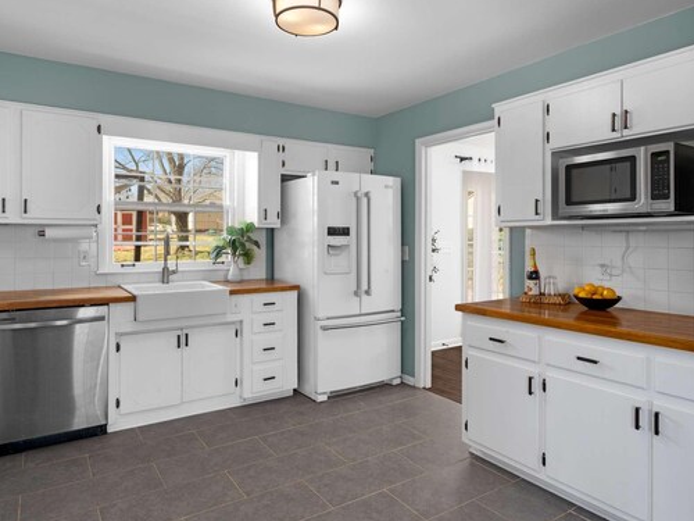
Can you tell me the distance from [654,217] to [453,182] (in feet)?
11.2

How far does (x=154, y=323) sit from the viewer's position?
3.38 m

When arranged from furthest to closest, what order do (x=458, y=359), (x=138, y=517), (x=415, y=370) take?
(x=458, y=359) > (x=415, y=370) > (x=138, y=517)

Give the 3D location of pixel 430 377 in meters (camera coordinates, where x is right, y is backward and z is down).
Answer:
(0.77, -4.50, 1.07)

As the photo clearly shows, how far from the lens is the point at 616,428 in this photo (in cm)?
223

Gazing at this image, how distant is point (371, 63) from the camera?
337cm

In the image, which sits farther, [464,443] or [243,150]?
[243,150]

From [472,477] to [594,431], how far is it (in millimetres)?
759

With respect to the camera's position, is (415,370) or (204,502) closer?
(204,502)

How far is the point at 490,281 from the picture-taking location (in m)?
6.20

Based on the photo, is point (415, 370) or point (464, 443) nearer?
point (464, 443)

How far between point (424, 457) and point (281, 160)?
8.69 ft

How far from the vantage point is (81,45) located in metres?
3.06

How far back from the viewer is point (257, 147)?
411 cm

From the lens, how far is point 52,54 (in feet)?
10.6

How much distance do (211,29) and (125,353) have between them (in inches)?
86.0

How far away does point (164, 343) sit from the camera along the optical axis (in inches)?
135

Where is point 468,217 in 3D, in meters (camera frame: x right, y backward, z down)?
(1.51, -5.98, -0.54)

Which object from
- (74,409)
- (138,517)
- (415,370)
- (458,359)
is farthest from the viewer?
(458,359)

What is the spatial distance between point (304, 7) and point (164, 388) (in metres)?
2.67

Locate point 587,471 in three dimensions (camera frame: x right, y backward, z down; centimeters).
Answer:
(115, -236, 100)

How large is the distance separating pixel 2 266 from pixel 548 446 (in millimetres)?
3625

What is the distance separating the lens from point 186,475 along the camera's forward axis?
2.76 meters
